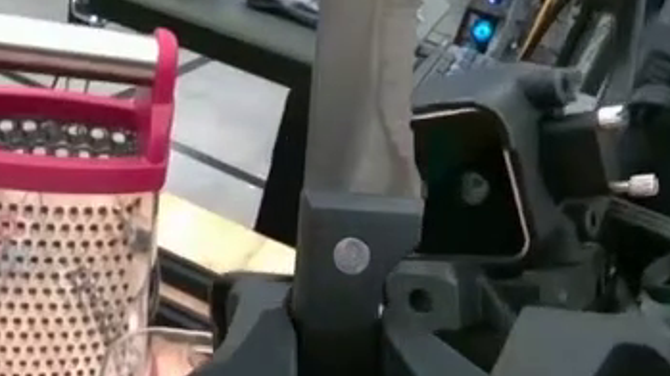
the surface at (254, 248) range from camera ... 0.599 m
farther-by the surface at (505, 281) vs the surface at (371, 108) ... 0.067 m
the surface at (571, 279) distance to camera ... 0.171 m
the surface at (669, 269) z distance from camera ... 0.198 m
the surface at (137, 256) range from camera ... 0.332 m
